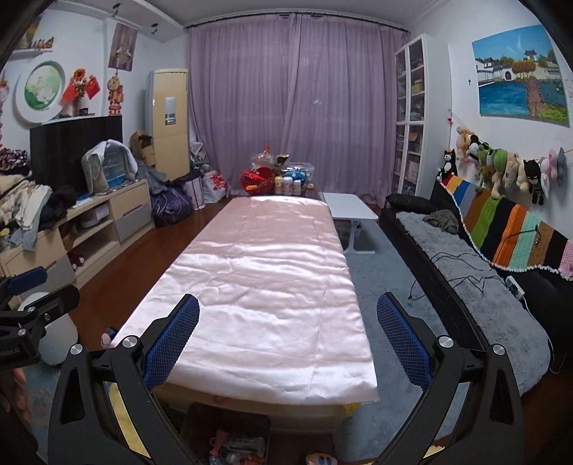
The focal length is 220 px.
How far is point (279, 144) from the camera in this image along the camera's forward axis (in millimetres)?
2408

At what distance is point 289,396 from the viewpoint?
28.5 centimetres

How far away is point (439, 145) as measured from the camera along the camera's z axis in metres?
1.550

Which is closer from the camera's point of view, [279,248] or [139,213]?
[279,248]

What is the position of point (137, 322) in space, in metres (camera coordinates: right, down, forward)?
(-0.336, 0.197, 0.389)

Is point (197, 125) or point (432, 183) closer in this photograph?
point (432, 183)

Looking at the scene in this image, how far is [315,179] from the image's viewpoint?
2519 millimetres

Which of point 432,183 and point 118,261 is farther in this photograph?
point 432,183

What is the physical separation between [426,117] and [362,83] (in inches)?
37.60

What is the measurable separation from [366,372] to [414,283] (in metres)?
1.000

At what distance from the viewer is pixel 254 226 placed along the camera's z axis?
87.4 centimetres

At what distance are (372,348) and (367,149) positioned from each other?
2233 mm

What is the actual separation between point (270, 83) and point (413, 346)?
2.707 m

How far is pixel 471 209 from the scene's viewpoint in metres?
1.171

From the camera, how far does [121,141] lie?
5.059 feet

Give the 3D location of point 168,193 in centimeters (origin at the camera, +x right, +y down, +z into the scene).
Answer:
(-114.6, -41.2, 192.2)

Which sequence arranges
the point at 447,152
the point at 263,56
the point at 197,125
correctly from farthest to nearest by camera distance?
the point at 197,125 → the point at 263,56 → the point at 447,152

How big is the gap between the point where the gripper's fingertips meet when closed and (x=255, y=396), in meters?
0.283

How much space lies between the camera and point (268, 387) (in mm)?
297

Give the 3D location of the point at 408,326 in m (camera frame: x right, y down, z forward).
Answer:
(0.057, 0.042, 0.084)

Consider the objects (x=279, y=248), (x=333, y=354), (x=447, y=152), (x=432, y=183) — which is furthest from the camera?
(x=432, y=183)

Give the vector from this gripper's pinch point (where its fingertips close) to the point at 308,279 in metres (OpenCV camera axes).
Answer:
(0.059, 0.078, 0.442)

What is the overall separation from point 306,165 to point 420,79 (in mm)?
1512

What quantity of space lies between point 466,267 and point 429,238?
370 millimetres

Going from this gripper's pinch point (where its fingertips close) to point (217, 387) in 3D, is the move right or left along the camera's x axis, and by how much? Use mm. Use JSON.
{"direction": "left", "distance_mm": 117}

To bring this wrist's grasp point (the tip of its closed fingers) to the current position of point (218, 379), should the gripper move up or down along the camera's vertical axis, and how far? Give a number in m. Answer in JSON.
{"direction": "down", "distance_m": 0.208}

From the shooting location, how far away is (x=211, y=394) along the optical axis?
0.394 metres
